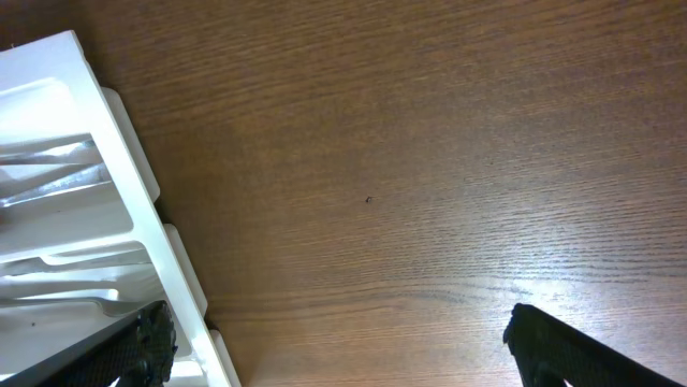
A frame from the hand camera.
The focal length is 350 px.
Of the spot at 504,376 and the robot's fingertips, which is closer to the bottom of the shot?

the spot at 504,376

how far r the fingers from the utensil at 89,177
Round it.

25 cm

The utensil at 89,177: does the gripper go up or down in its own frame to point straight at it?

down

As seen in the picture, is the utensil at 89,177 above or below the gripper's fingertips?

above

